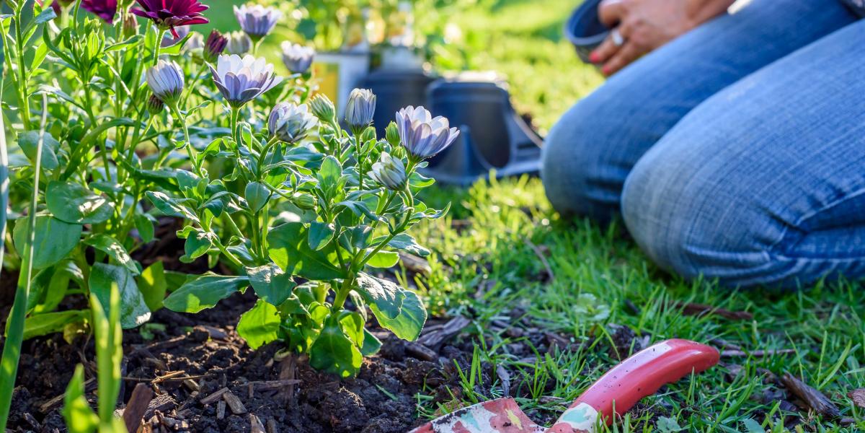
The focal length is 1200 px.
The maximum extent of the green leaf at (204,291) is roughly 7.3 cm.
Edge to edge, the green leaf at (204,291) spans 2.7 cm.
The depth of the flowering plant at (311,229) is 94.1 cm.
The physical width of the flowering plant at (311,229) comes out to 22.5 cm.
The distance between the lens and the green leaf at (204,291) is 97.6 cm.
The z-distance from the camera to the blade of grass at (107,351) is 73.1 cm.
